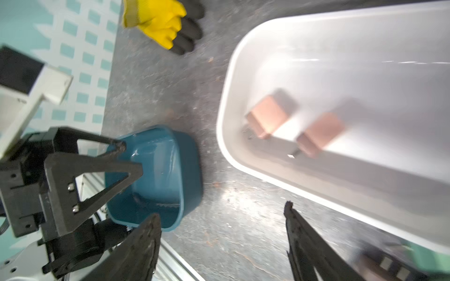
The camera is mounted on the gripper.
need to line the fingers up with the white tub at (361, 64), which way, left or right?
right
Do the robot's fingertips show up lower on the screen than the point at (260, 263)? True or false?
false
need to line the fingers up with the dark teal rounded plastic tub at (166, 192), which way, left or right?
left
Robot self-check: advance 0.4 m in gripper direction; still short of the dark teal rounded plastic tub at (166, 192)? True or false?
false
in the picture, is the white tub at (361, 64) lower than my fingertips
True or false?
false
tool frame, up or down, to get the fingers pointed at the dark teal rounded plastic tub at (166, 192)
down
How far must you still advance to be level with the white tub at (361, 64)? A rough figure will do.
around 14 cm
